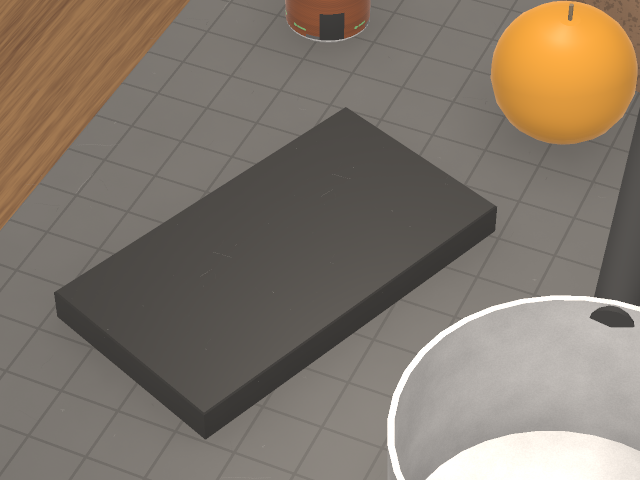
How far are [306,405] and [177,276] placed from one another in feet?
0.33

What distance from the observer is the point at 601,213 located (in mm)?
1074

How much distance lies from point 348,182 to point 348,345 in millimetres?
106

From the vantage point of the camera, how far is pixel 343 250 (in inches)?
40.30

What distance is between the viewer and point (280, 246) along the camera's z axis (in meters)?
1.03

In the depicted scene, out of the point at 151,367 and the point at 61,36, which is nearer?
the point at 151,367

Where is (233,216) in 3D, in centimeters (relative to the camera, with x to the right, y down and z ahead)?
(-4.7, -1.3, 104.2)

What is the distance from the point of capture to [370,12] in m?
1.19

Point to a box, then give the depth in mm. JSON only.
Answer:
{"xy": [274, 269], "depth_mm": 1013}

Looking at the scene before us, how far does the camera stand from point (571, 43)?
106.4 cm

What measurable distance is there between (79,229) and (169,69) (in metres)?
0.15

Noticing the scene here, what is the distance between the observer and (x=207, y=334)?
980 mm

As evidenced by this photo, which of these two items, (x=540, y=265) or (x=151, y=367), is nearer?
(x=151, y=367)

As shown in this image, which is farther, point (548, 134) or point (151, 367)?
point (548, 134)

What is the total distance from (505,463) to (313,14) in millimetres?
347

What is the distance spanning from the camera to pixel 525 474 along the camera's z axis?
93.5cm

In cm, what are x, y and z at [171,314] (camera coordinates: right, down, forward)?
(-7.7, 3.8, 99.0)

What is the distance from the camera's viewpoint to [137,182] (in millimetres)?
1092
